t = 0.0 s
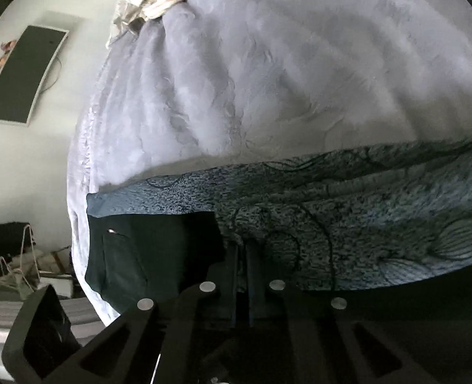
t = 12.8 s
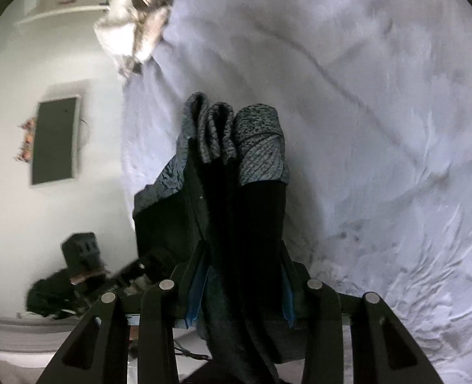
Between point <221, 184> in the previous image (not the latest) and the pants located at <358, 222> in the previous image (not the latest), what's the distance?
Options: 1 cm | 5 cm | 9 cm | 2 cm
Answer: 9 cm
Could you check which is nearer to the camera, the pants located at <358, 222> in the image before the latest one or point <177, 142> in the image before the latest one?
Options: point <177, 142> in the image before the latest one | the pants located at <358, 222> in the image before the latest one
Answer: the pants located at <358, 222> in the image before the latest one
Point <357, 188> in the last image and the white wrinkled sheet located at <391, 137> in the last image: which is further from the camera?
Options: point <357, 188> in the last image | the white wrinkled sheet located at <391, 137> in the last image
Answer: point <357, 188> in the last image
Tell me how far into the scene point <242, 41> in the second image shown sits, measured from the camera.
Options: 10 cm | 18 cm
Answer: 18 cm
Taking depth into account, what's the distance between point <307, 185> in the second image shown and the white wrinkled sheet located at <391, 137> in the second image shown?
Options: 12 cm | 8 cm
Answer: 8 cm
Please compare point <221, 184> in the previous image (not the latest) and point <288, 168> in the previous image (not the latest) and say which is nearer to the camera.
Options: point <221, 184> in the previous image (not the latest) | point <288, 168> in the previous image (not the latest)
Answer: point <288, 168> in the previous image (not the latest)
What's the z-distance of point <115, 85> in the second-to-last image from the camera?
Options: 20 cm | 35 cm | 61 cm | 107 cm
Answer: 35 cm
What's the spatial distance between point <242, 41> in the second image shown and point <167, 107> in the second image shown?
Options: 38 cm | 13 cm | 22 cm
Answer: 22 cm
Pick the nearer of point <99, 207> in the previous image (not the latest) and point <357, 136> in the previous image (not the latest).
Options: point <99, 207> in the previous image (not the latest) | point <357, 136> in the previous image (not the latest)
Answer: point <357, 136> in the previous image (not the latest)
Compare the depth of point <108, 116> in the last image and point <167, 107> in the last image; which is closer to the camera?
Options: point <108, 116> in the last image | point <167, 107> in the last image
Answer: point <167, 107> in the last image
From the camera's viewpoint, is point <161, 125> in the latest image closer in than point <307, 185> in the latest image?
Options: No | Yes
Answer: No
